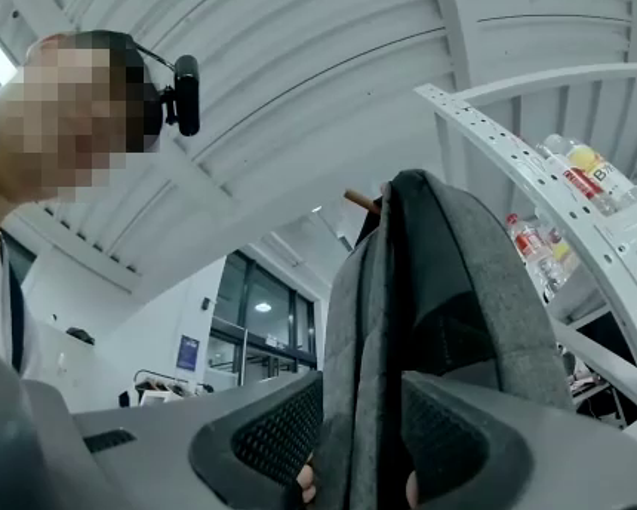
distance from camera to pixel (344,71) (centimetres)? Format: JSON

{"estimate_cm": 107.7}

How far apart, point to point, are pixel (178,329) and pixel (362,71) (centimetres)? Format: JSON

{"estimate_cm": 331.0}

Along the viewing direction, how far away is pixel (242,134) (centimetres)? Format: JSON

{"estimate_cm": 137.6}

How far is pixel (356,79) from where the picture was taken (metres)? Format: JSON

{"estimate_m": 1.103}

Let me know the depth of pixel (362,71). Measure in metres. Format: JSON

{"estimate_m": 1.070}

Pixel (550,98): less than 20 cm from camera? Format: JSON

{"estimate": false}

